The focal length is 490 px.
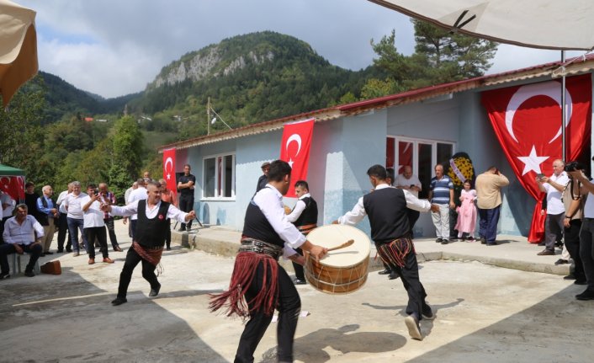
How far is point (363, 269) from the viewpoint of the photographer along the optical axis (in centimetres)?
419

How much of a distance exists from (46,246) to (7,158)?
11589 millimetres

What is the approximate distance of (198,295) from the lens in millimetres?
6820

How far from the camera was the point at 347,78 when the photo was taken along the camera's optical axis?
70250 millimetres

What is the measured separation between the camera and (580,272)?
6.65 m

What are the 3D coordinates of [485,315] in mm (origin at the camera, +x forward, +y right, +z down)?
(5375, 2069, 1472)

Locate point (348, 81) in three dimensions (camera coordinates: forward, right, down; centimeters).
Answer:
(6219, 659, -1274)

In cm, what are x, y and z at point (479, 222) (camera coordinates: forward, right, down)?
(1021, 382, 86)

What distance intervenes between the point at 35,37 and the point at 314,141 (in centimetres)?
734

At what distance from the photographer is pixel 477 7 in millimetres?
2949

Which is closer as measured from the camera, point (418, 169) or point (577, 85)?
point (577, 85)

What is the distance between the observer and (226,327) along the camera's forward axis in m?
5.12

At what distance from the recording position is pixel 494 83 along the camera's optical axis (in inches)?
402

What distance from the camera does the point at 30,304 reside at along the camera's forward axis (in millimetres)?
6492

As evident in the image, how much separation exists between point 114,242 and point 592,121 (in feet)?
34.0

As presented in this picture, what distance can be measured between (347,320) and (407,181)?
5454mm

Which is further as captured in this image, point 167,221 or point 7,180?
point 7,180

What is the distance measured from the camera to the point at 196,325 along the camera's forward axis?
518 cm

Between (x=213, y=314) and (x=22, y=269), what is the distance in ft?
19.2

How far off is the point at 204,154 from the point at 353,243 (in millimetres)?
12274

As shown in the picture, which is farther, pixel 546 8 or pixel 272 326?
pixel 272 326

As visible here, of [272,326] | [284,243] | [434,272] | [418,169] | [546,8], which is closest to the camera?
[546,8]

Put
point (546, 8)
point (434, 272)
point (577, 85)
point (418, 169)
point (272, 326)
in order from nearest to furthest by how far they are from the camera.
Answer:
point (546, 8), point (272, 326), point (434, 272), point (577, 85), point (418, 169)
